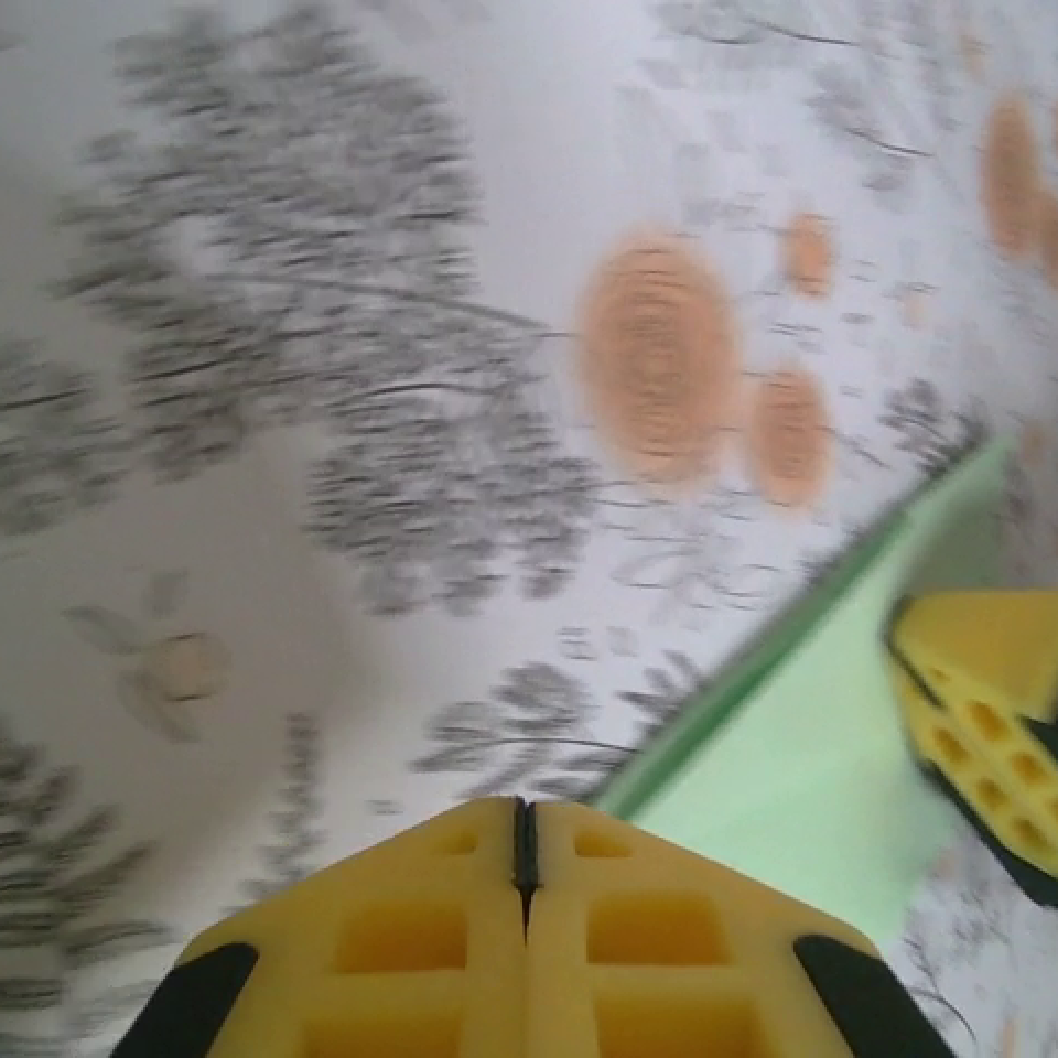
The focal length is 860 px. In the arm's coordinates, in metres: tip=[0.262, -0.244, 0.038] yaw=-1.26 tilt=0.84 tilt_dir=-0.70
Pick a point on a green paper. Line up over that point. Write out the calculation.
Green paper: at (787, 781)
Where the gripper would land: (389, 788)
Offset right in the picture: about 0.097 m
Offset up in the picture: about -0.022 m
Picture right, in the arm's axes = (cos(yaw), sin(yaw)) = (cos(-1.26), sin(-1.26)) = (0.306, -0.952)
Picture up, in the arm's axes = (-sin(yaw), cos(yaw)) = (0.952, 0.306)
Move = offset right * picture right + offset up * picture up = 0.097 * (0.306, -0.952) + (-0.022) * (0.952, 0.306) = (0.009, -0.099) m
Goal = tip + move = (0.262, -0.244) + (0.009, -0.099) = (0.271, -0.343) m
Length of the move = sqrt(0.009^2 + (-0.099)^2) = 0.099 m
Lined up to begin with (within 0.02 m)? 0.099 >= 0.02, so no
